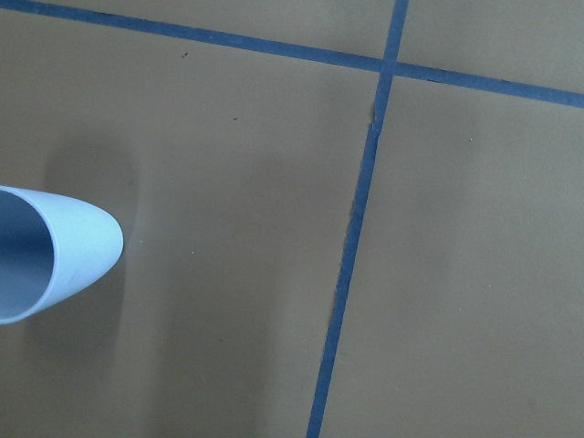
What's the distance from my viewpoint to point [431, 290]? 32.3 cm
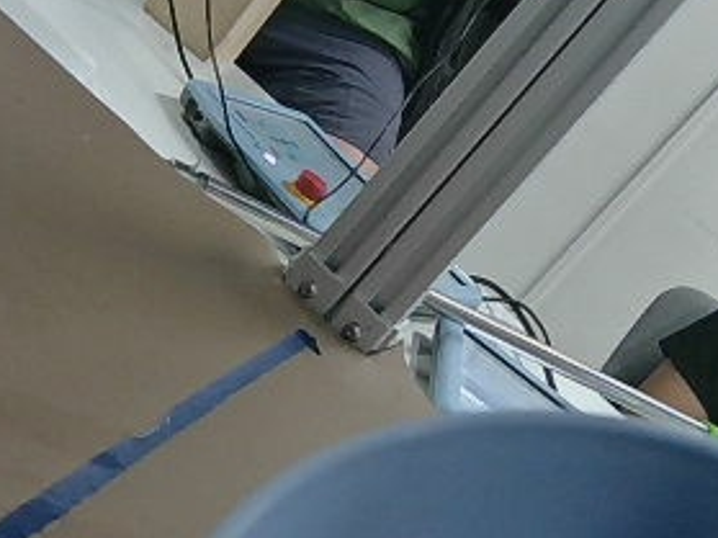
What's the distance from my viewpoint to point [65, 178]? 56.5 cm
